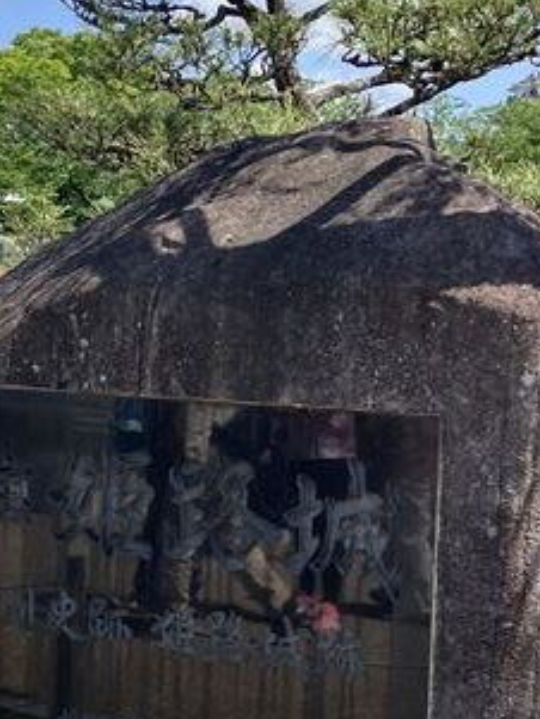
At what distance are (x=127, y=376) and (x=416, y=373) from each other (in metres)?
1.27

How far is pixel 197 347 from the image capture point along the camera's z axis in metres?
7.09

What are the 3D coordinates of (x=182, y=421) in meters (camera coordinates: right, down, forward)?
(-0.35, 0.25, 7.13)

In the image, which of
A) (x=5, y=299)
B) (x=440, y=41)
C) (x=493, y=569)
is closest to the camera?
(x=493, y=569)

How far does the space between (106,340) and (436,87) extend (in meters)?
5.28

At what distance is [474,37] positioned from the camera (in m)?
11.7

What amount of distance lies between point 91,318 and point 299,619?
1.54m

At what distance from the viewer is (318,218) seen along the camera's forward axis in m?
7.25

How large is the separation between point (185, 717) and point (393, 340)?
178 cm

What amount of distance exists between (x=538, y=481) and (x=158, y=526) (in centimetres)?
161

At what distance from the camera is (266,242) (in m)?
7.21

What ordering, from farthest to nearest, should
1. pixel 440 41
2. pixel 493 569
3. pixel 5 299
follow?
pixel 440 41 → pixel 5 299 → pixel 493 569

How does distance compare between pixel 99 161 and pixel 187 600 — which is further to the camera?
pixel 99 161

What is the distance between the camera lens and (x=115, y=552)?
24.0 ft

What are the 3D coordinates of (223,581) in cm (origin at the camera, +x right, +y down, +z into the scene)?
(-18, 88, 704)

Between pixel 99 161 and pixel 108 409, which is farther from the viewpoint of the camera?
pixel 99 161

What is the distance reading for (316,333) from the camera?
270 inches

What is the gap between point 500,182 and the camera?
11.1 metres

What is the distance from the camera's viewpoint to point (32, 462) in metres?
7.51

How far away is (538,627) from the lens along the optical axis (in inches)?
256

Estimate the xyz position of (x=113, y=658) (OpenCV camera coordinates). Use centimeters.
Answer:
(-65, 124, 734)

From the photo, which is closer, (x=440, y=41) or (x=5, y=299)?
(x=5, y=299)

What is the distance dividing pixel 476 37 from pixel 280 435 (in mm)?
5484
